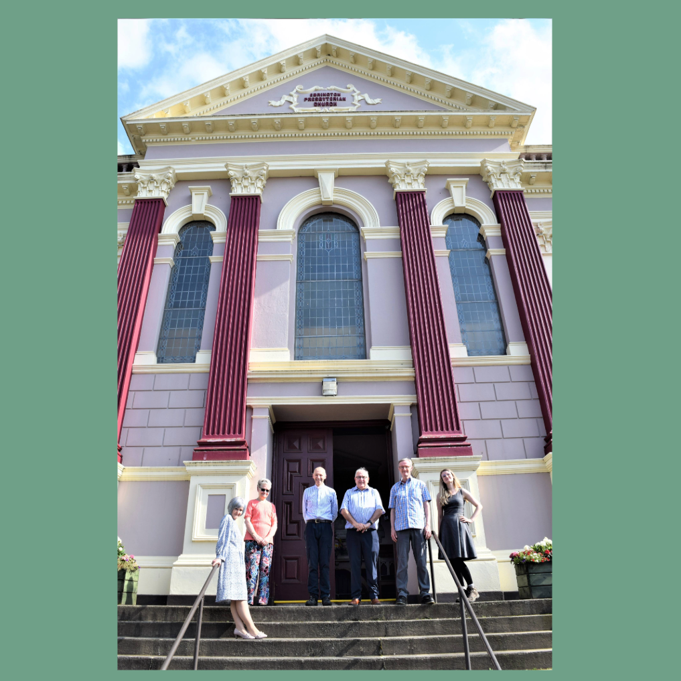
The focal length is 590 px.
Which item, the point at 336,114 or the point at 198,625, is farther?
the point at 336,114

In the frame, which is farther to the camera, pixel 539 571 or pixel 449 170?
pixel 449 170

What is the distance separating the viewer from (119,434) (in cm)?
971

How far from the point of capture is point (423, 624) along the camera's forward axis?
6310 mm

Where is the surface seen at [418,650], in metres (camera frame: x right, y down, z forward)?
(0.79, 3.14, 5.96)

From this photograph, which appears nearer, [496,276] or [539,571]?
[539,571]

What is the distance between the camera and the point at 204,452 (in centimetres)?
927

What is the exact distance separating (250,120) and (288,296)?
4.12m

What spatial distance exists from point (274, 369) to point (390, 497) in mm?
3493

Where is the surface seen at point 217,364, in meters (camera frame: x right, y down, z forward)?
(-2.11, 0.42, 10.12)

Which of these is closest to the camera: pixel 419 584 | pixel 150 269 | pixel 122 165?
pixel 419 584

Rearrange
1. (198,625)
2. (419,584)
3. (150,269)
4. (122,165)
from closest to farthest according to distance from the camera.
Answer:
(198,625)
(419,584)
(150,269)
(122,165)

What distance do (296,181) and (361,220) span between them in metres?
1.64

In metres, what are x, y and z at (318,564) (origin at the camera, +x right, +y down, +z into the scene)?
(-0.28, 2.86, 7.48)

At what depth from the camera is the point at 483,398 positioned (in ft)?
33.5

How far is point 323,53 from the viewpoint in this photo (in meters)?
13.4

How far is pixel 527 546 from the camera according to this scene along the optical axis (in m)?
8.47

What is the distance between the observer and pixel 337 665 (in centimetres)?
563

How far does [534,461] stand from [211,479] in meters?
5.12

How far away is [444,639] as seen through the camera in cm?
602

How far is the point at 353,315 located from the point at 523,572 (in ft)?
17.4

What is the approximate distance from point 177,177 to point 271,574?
805cm

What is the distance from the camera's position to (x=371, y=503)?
734cm
